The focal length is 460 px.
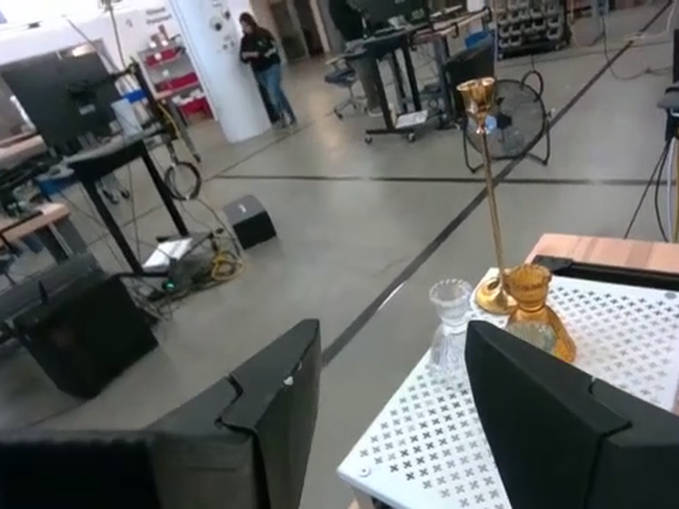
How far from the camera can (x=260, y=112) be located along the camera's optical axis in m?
5.88

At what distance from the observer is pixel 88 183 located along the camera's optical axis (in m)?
2.87

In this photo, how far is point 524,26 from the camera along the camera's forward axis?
4982 mm

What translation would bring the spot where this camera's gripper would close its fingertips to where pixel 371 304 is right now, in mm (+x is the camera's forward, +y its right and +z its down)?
(2225, 150, 236)

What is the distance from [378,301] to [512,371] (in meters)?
2.26

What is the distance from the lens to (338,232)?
3.13 m

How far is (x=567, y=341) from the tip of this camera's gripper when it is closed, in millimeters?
371

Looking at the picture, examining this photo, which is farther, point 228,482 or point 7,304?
point 7,304

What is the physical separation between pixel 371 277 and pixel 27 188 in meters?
2.14

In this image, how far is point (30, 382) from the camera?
101.72 inches

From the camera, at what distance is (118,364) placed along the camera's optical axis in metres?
2.42

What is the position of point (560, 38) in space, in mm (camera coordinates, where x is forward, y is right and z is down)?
(4945, 2438, -2374)

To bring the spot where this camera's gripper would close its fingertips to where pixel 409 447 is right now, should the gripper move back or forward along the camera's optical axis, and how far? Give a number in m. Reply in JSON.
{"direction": "forward", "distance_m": 0.282}

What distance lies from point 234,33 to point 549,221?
4534mm

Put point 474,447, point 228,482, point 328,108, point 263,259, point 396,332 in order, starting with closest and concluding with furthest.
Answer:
point 228,482
point 474,447
point 396,332
point 263,259
point 328,108

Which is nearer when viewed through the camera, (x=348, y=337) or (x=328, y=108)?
(x=348, y=337)

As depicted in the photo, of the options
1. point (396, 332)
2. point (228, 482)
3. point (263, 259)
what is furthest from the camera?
point (263, 259)

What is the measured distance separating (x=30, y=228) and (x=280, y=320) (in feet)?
4.43

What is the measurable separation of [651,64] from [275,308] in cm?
420.6

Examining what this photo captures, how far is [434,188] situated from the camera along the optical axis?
328.2 cm

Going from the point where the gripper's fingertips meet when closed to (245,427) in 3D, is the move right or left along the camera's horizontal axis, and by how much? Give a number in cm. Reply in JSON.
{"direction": "left", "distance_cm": 2.6}

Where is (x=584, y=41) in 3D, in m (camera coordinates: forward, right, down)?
(5.129, 2.809, -2.436)

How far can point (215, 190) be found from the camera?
479.6cm

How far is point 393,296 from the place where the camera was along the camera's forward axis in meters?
2.34

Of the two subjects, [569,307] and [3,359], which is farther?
[3,359]

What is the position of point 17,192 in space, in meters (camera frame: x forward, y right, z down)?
(2.745, -1.903, -0.364)

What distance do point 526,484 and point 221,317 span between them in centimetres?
269.6
